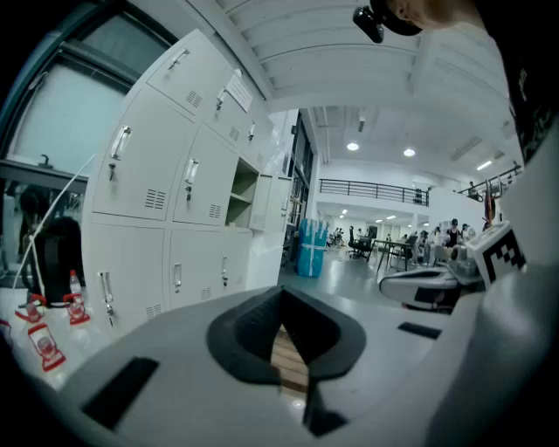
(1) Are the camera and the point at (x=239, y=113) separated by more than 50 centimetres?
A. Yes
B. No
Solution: A.
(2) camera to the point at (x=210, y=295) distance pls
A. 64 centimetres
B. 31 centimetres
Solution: A.
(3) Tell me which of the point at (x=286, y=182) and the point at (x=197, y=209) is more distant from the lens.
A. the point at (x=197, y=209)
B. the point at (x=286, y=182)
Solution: B.
